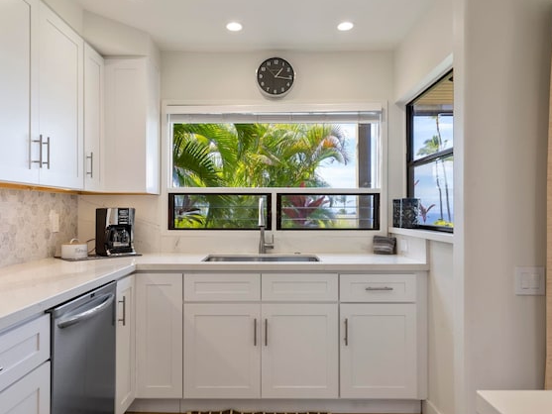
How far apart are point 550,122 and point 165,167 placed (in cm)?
236

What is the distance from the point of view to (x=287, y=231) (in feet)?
9.47

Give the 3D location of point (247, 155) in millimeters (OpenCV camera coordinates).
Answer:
(-234, -420, 2973)

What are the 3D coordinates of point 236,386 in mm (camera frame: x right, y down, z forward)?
(-241, 1086, 2226)

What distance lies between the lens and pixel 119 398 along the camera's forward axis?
1.98 m

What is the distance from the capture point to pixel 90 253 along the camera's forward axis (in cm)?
260

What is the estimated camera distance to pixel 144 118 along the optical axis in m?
2.52

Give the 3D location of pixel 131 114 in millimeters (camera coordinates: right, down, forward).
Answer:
(-1001, -640, 2514)

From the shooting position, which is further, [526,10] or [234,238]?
[234,238]

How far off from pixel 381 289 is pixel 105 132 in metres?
2.10

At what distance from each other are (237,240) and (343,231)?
0.82 meters

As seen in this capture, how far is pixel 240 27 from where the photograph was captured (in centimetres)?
247

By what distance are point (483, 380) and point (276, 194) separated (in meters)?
1.86

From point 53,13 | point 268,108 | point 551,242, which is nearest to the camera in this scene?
point 551,242

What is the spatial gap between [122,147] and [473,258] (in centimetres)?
220

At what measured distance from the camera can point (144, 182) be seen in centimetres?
252

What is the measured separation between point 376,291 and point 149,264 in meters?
1.38

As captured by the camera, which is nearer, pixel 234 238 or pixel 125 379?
pixel 125 379

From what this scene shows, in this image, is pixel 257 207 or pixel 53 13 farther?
pixel 257 207

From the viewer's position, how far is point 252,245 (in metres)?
2.87

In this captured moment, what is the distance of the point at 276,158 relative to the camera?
2977 millimetres

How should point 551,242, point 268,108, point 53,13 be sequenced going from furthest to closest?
point 268,108, point 53,13, point 551,242

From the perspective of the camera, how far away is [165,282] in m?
2.21
